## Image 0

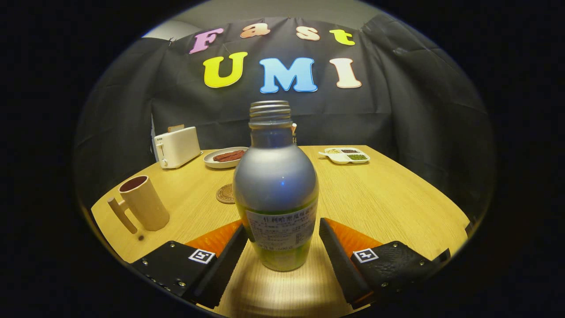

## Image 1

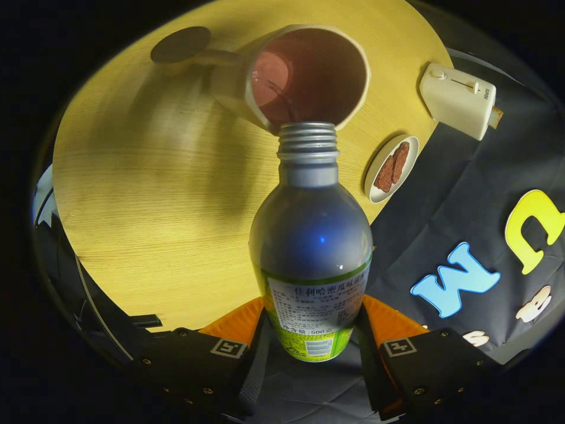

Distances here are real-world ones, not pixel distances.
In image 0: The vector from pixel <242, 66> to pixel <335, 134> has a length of 738 millimetres.
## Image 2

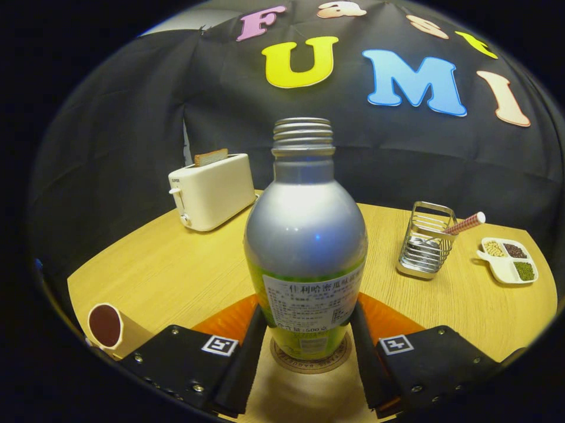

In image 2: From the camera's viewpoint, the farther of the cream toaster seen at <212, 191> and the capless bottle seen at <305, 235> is the cream toaster.
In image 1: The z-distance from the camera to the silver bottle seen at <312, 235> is 76 millimetres.
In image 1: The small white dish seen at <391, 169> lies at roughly 402 millimetres from the camera.
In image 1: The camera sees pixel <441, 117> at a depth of 311 millimetres.
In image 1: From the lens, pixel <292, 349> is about 115 millimetres away.
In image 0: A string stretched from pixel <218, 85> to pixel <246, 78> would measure 199 millimetres.
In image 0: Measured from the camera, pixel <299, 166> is 93 millimetres away.
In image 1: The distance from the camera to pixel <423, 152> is 545 millimetres.
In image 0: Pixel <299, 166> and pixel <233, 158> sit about 470 millimetres from each other.
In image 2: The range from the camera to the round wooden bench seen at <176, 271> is 334 millimetres.
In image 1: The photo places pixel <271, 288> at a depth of 91 millimetres.
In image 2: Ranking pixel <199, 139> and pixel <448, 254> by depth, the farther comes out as pixel <199, 139>.
